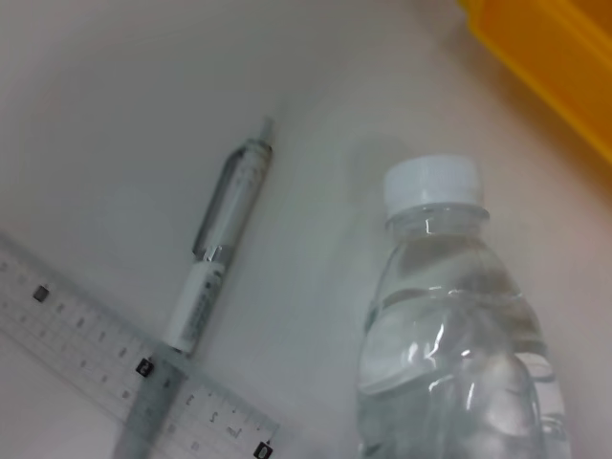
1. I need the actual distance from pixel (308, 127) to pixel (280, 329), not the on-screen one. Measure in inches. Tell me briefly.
Pixel (308, 127) and pixel (280, 329) sit about 3.2 in from each other.
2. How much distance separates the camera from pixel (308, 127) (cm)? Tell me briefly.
Seen from the camera, pixel (308, 127) lies at a depth of 23.0 cm.
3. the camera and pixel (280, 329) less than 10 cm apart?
no
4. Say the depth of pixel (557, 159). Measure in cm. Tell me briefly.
The range from the camera to pixel (557, 159) is 22.1 cm.
